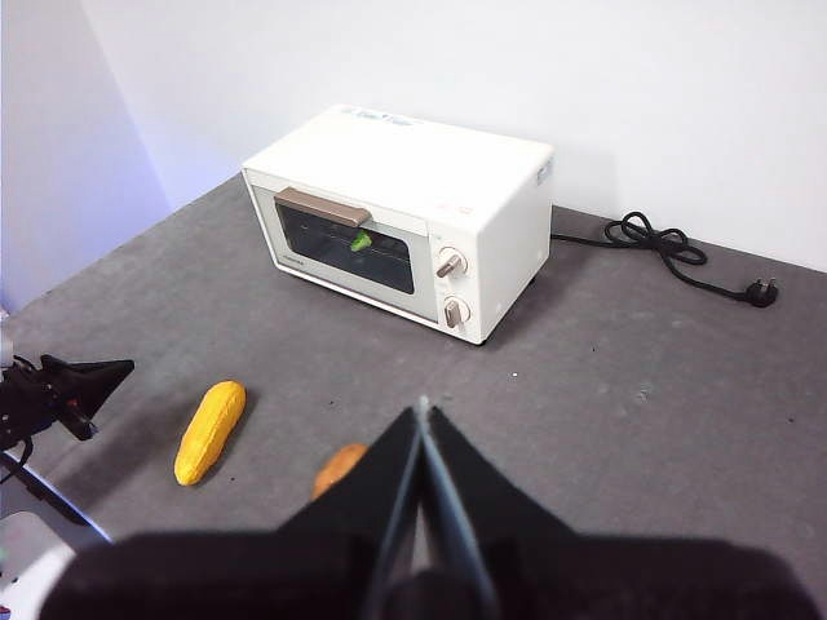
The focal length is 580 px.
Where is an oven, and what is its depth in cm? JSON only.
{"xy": [389, 213], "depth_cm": 66.9}
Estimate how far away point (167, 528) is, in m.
0.613
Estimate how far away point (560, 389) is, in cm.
70.3
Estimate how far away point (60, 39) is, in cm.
134.3
